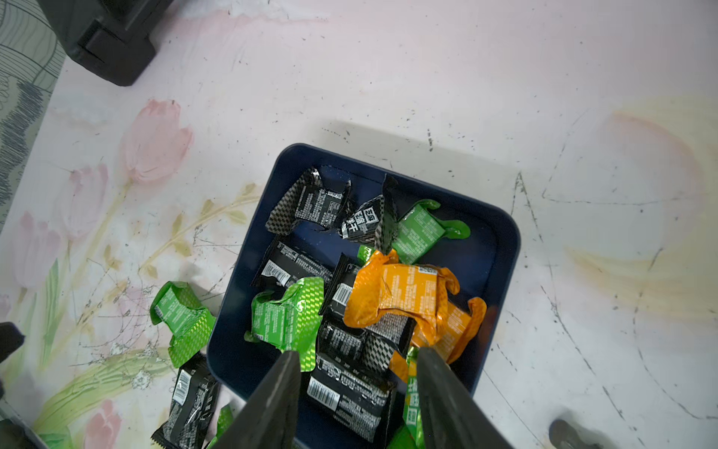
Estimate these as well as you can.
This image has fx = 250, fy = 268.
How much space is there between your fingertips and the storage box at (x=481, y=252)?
15.5 cm.
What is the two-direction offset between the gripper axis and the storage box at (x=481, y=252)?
Right: 10.3 cm, down: 2.7 cm.
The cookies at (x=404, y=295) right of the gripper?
Yes.
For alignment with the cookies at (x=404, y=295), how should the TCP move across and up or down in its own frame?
Right: 3.4 cm, down: 3.8 cm.
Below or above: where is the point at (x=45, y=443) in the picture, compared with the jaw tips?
Below.
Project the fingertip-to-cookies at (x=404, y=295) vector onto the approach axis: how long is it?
7.7 cm.
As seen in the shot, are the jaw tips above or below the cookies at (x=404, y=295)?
Below.
